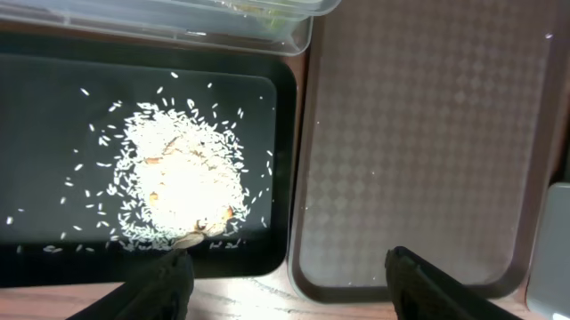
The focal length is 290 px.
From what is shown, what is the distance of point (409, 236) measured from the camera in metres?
0.32

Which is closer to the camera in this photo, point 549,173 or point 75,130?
point 75,130

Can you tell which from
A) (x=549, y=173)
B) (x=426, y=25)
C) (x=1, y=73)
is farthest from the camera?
(x=549, y=173)

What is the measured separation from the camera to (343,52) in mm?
283

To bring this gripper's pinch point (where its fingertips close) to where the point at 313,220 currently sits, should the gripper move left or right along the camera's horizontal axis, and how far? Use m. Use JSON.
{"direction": "right", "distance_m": 0.028}

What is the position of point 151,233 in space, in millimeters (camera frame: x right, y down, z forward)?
(-125, 67, 267)

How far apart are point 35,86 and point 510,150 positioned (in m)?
0.48

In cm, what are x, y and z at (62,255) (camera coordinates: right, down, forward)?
(-19.8, 8.4, 25.3)

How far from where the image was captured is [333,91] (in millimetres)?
286

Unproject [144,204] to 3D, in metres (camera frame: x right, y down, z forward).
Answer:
(-0.130, 0.039, 0.262)

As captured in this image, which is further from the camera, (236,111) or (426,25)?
(426,25)

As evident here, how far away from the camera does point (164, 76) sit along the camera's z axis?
254mm

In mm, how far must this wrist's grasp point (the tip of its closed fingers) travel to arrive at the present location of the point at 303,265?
220

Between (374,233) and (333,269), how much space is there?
0.194 feet

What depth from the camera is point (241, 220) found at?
28.3 centimetres

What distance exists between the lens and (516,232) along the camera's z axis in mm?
352

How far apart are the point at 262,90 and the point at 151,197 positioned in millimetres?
141

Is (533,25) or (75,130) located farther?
(533,25)

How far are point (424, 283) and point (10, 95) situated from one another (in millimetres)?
317

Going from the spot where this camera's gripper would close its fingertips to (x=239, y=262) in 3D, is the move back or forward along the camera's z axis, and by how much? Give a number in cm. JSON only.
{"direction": "forward", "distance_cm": 17.5}

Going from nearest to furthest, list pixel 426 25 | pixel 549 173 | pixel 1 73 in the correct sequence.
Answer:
pixel 1 73 < pixel 426 25 < pixel 549 173

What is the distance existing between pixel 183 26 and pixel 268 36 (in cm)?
7.4

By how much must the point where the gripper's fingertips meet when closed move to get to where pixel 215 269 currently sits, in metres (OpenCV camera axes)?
(-0.063, 0.063, 0.160)

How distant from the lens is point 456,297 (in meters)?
0.06

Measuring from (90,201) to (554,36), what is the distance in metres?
0.52

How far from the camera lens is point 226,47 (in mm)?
257

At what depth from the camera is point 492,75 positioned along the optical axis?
0.32 m
